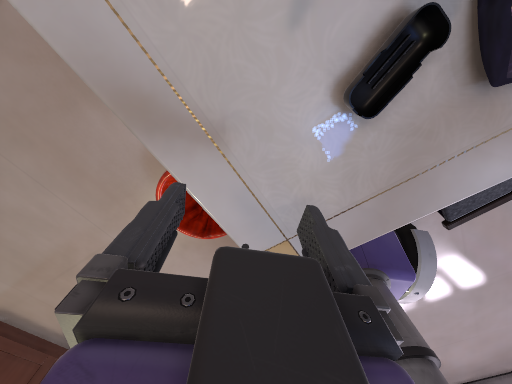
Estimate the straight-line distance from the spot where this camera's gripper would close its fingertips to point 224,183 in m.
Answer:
0.17

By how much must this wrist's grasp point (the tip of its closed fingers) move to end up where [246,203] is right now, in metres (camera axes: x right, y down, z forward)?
(-0.008, 0.006, 0.179)

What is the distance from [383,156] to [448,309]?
5.831ft

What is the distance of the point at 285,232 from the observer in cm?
37.0

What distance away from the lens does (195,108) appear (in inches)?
10.33

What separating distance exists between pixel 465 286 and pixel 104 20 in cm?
198.0

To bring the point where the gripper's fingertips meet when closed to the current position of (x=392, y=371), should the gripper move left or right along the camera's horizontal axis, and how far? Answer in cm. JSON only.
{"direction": "right", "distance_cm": 4.7}

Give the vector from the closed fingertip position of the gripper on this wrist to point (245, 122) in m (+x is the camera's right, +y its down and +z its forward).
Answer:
(-0.006, -0.112, 0.116)

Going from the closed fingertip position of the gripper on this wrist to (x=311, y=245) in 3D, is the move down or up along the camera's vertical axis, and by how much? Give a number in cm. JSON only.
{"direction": "down", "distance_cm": 2.4}

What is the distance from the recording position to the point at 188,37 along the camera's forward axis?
22.6 cm

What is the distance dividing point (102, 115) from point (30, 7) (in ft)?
1.89

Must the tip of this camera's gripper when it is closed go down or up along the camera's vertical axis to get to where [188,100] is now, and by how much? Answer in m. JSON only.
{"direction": "up", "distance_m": 0.136}

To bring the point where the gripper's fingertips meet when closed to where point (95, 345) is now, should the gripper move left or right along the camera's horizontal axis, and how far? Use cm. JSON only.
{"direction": "left", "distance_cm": 3.0}

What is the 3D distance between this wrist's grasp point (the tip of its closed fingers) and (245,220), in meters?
0.20

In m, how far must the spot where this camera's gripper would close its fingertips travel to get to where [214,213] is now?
0.20

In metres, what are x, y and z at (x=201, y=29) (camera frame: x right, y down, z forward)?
(-0.063, -0.188, 0.223)

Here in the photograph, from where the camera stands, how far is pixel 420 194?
339 millimetres

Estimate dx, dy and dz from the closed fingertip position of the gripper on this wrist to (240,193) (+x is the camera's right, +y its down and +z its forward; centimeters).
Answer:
(-1.8, -1.1, 16.9)

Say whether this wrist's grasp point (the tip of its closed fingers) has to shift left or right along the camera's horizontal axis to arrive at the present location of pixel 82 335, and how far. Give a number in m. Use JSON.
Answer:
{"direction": "left", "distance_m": 0.036}

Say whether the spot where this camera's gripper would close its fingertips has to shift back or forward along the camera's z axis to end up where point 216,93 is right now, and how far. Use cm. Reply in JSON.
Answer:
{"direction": "forward", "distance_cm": 9.7}
